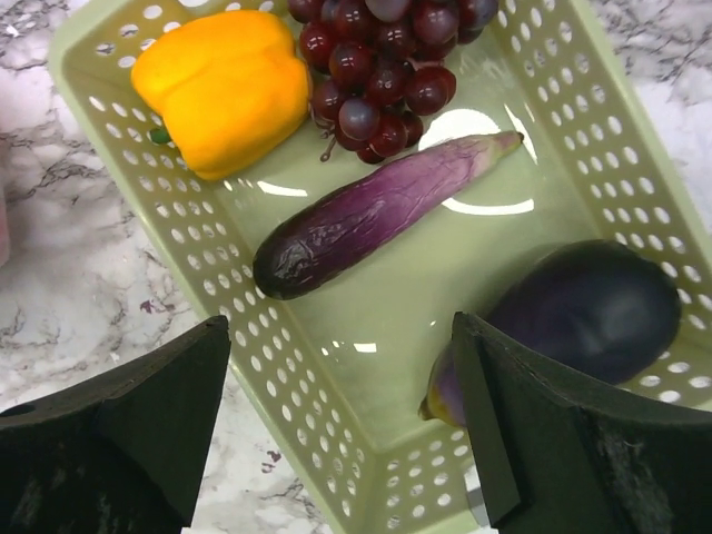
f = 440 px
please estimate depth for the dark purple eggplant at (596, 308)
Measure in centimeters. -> The dark purple eggplant at (596, 308) is at a depth of 20.0 centimeters.
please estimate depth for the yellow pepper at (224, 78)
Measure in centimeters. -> The yellow pepper at (224, 78) is at a depth of 20.5 centimeters.
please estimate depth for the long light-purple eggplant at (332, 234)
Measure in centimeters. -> The long light-purple eggplant at (332, 234) is at a depth of 23.2 centimeters.
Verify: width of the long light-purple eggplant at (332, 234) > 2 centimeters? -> yep
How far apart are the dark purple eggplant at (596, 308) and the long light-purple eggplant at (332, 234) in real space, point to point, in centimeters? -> A string stretched from the dark purple eggplant at (596, 308) to the long light-purple eggplant at (332, 234) would measure 13.3 centimeters.
